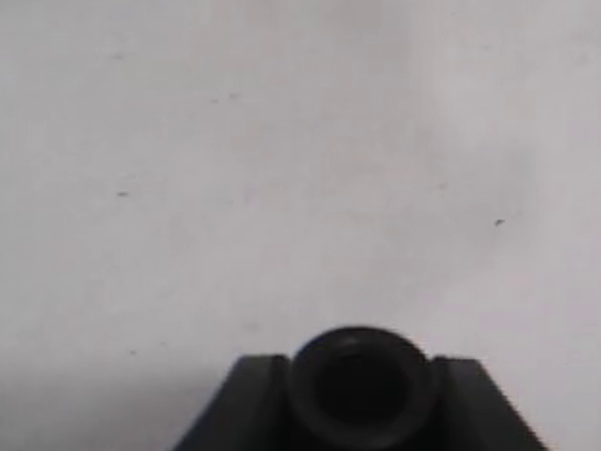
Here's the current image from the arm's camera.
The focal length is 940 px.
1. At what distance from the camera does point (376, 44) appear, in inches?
7.0
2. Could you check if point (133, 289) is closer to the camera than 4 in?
no
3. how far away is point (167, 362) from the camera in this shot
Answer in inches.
6.3
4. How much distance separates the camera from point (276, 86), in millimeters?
169
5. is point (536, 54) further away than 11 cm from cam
yes
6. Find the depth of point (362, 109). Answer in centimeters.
17.8
